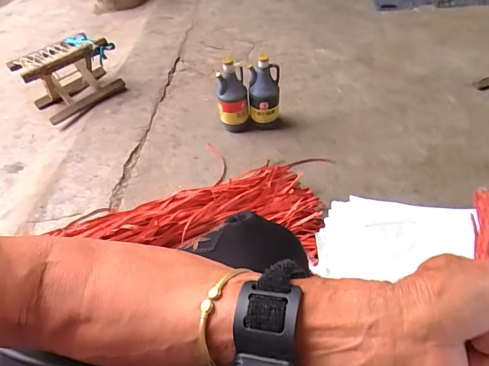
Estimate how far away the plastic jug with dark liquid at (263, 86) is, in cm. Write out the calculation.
Endpoints: (264, 54), (264, 128)
Physical size ≈ 20.9 cm
Size in pixels = 128 − 54 = 74 px
Focal length ≈ 380 px
Distance = focal length × physical size / size in pixels = 380 × 20.9 / 74 = 107.3 cm
